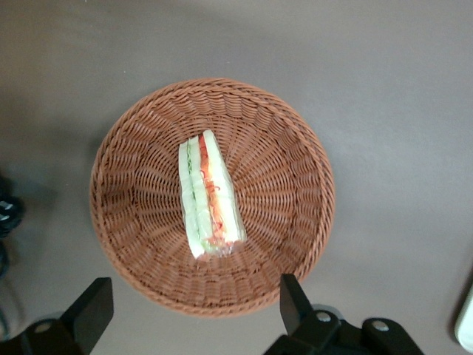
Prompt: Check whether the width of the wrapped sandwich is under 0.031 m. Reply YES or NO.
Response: NO

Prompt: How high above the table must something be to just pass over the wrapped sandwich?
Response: ~0.132 m

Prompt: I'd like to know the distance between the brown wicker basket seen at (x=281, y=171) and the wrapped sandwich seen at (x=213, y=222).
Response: ~0.137 m

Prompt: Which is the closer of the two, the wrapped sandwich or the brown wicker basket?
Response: The wrapped sandwich

